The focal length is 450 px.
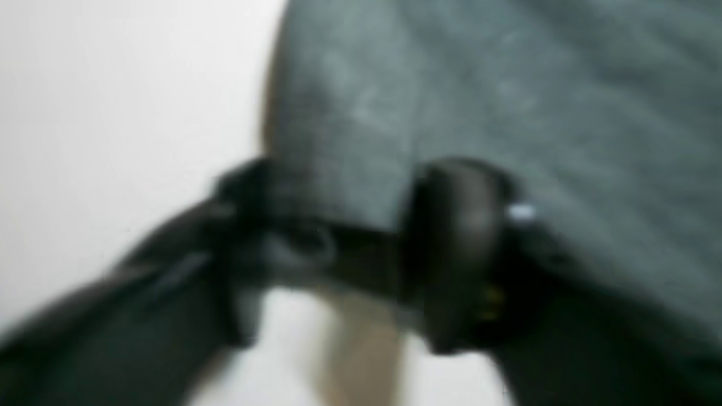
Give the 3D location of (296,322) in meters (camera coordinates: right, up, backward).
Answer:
(-0.017, -0.031, -0.116)

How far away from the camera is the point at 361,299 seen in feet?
0.390

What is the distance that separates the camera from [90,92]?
0.111 meters

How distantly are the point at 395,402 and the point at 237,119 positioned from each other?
85 millimetres

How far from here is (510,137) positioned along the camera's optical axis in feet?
0.440

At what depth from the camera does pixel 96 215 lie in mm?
109

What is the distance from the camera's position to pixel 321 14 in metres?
0.118

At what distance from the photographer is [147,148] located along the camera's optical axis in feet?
0.370

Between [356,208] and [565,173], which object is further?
[565,173]

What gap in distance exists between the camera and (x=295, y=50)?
4.57 inches

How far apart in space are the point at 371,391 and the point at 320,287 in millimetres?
31

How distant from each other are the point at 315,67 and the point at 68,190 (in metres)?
0.067

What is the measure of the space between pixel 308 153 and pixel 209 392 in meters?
0.065

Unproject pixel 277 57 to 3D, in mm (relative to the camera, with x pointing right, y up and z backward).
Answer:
(-22, 38, -120)

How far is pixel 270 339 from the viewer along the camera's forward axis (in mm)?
115

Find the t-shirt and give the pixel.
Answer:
(603, 78)
